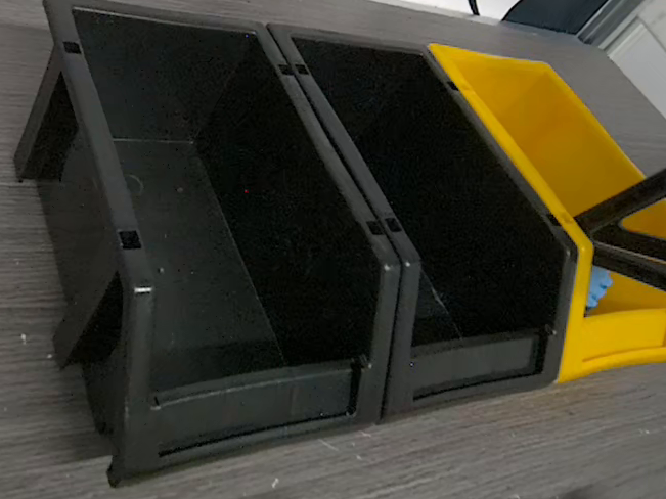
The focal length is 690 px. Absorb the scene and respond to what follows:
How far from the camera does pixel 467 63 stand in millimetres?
460

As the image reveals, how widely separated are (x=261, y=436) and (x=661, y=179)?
0.215 m

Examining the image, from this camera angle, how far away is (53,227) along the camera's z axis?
29.6 cm

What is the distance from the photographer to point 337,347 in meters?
0.308

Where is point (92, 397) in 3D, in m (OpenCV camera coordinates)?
(-0.094, 0.055, 0.263)

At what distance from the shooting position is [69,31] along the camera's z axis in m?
0.258

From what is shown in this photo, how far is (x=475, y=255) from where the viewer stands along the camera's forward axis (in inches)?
15.74

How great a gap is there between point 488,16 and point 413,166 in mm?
499

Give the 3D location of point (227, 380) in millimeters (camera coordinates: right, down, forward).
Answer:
(-39, 44, 253)

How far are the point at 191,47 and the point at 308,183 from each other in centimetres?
8.6

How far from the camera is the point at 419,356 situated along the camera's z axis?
31.9cm

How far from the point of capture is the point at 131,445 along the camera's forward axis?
0.223m

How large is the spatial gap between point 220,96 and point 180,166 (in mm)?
42

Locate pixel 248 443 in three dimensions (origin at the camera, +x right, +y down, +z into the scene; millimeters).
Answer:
(-33, 65, 261)

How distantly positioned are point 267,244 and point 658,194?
0.174 metres

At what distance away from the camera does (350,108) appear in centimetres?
42.5

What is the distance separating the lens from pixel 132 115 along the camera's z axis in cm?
34.1

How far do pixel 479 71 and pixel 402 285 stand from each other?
0.748ft
